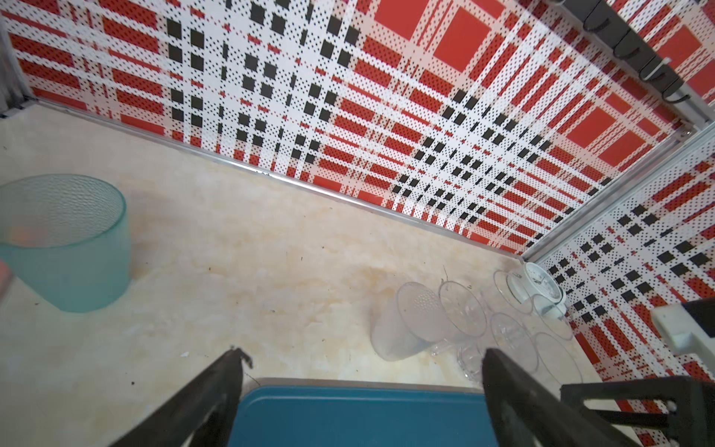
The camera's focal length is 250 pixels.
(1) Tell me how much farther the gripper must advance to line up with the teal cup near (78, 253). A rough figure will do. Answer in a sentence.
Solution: The approach-axis offset between the TCP and the teal cup near (78, 253) is 10 cm.
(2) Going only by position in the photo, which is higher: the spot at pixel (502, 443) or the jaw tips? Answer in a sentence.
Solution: In the photo, the jaw tips appear higher than the spot at pixel (502, 443).
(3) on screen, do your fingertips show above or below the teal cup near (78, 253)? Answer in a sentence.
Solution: In the picture, the fingertips are below the teal cup near (78, 253).
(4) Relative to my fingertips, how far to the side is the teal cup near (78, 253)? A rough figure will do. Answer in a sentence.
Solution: The lateral move that lines the hand up with the teal cup near (78, 253) is 22 cm to the left.
